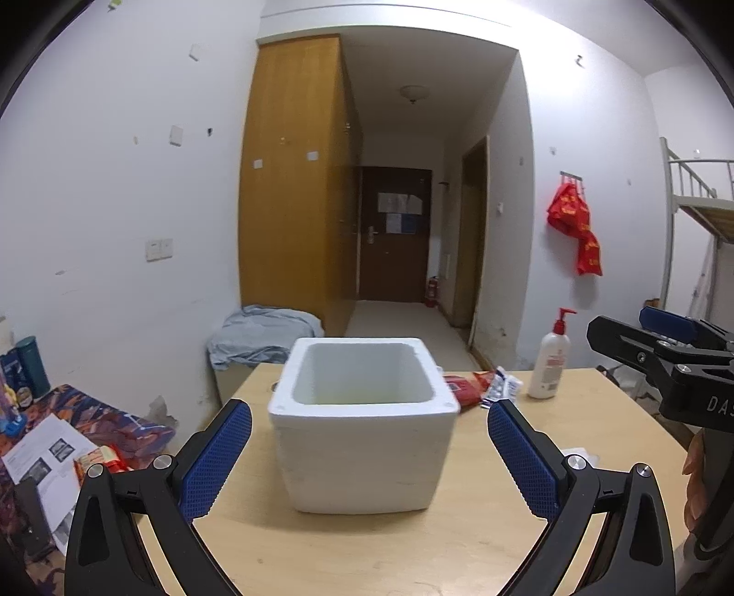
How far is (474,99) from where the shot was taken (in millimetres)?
2051

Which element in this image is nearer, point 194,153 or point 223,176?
point 194,153

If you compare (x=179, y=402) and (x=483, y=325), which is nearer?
(x=179, y=402)

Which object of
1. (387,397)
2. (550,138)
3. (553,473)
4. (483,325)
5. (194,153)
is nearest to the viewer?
(553,473)

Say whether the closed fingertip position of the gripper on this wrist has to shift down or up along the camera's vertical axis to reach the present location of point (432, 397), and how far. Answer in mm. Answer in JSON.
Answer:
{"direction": "down", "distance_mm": 44}

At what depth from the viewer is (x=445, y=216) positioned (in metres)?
3.69

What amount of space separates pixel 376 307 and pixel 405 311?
16.98 inches

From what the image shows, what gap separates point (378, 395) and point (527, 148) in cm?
186.7

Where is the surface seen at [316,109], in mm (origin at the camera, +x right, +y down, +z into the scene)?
(-328, -1313, 1389)

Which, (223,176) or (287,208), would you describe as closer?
(223,176)

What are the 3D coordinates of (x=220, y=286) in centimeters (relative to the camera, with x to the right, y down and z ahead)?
(-86.9, -19.3, 149.5)

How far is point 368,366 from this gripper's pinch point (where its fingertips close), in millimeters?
266

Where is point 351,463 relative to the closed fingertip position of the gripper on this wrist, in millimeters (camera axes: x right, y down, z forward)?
(-17, 105, 119)

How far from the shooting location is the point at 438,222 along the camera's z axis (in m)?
3.96

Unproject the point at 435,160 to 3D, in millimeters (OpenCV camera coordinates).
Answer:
(993, -2378, 3670)

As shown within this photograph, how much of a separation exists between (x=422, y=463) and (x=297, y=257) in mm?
1596

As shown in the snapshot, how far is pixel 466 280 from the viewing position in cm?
304.9

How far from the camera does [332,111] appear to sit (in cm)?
142.7

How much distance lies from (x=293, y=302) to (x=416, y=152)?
10.713ft

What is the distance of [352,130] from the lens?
7.861ft

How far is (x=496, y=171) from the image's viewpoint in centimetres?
191.7

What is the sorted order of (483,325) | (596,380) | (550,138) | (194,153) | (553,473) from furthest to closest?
1. (483,325)
2. (550,138)
3. (194,153)
4. (596,380)
5. (553,473)

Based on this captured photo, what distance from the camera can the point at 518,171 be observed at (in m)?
1.56

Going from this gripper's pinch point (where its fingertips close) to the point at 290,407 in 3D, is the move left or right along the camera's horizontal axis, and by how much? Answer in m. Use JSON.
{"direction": "left", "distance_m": 0.070}

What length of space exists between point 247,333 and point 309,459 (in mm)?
1362

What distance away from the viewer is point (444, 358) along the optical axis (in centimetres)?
246.5

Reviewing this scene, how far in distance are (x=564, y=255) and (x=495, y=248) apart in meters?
0.65
